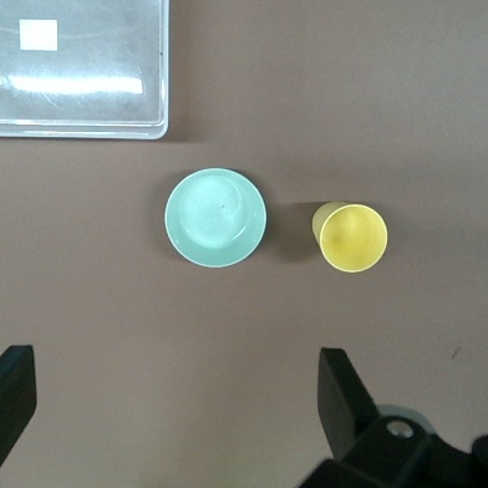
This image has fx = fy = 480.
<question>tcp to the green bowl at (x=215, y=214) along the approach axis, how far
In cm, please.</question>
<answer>The green bowl at (x=215, y=214) is 43.8 cm ahead.</answer>
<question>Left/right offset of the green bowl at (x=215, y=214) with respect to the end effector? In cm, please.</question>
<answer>Approximately 2.1 cm right.</answer>
